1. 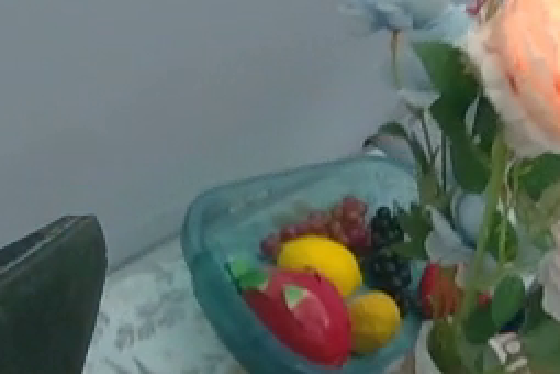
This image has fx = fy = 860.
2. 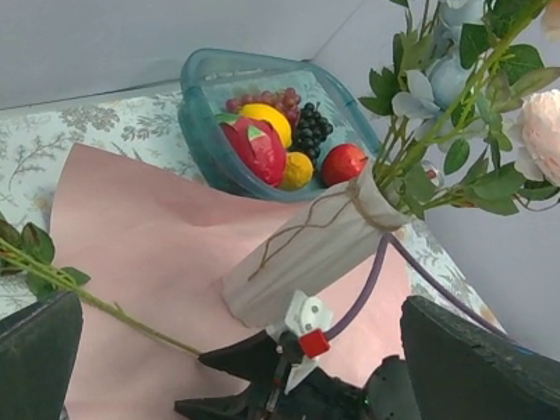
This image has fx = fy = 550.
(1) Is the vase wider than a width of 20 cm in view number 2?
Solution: no
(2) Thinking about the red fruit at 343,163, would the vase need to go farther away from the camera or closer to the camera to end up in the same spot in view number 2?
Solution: farther
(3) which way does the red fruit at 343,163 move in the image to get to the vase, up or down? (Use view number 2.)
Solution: down
